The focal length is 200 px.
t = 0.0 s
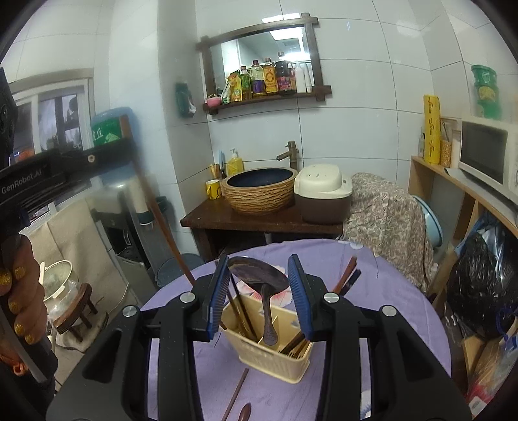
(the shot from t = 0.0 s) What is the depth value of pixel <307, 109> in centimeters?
Estimated at 100.6 cm.

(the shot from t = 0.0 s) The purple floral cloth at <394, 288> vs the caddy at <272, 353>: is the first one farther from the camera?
yes

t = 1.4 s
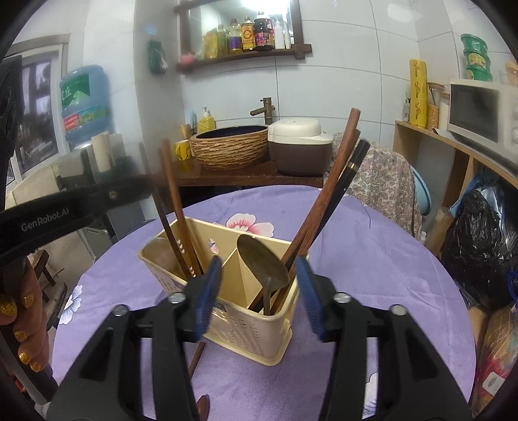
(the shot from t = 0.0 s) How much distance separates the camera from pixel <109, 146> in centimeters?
Roughly 10.0 cm from the viewpoint.

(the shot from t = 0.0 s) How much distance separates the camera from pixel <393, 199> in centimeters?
Roughly 64.3 cm.

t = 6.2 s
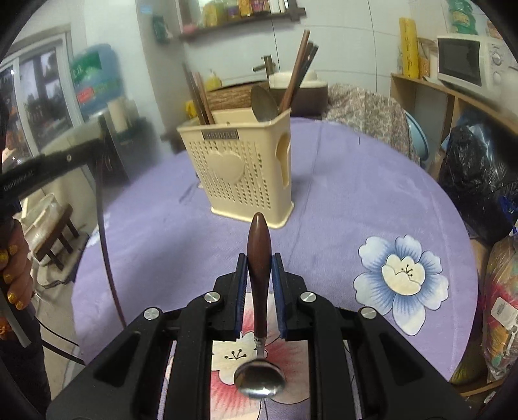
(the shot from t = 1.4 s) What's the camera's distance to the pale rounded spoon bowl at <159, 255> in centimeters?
Looks like 17.9 cm.

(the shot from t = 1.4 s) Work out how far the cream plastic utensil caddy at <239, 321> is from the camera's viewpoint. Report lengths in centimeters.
Approximately 12.6 cm.

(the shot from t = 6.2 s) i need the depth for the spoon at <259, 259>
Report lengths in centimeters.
The camera is 11.6 cm from the spoon at <259, 259>.

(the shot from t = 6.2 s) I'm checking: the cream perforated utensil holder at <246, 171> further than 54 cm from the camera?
no

